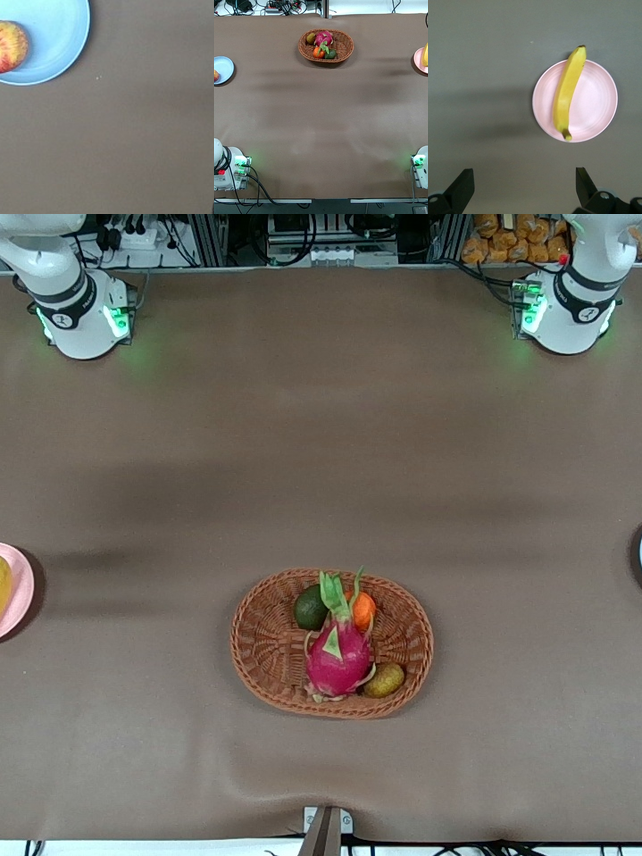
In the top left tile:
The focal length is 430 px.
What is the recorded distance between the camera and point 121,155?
674 millimetres

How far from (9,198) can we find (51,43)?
26.5 cm

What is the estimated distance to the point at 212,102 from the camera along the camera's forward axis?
641 millimetres

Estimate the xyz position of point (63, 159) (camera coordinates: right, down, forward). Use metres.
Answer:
(-0.067, 0.080, 0.681)

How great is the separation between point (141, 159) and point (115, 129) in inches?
2.46

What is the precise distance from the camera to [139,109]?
0.650 m

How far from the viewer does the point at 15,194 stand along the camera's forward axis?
27.75 inches

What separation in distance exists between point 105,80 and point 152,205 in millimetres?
217

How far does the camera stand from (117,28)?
0.614 meters

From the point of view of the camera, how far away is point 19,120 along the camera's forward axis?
2.183 ft

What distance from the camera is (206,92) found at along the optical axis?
636 millimetres

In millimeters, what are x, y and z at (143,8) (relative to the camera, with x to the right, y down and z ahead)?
(52, -141, 603)

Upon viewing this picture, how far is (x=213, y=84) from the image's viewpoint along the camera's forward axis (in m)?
0.632

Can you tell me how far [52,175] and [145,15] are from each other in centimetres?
29.0

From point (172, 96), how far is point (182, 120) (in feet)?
0.130

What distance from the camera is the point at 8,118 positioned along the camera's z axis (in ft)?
2.182

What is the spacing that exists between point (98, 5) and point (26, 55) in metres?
0.129

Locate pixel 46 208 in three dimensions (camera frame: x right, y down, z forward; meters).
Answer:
(-0.098, 0.162, 0.710)
